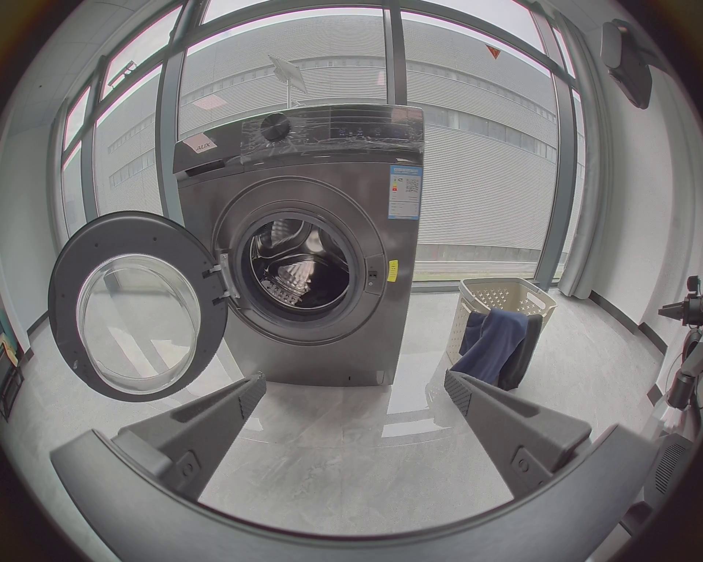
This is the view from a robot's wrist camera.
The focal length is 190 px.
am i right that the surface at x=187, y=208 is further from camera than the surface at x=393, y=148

Yes.

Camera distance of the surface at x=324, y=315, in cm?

Roughly 51.8 centimetres.

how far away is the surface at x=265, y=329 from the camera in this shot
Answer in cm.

Roughly 53.9 centimetres.

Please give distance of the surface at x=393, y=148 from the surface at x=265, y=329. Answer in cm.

Roughly 57.6 centimetres.

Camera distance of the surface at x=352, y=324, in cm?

Roughly 52.0 centimetres.

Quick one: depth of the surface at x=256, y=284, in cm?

Roughly 53.2 centimetres.

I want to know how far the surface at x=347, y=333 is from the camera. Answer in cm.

Roughly 53.3 centimetres.

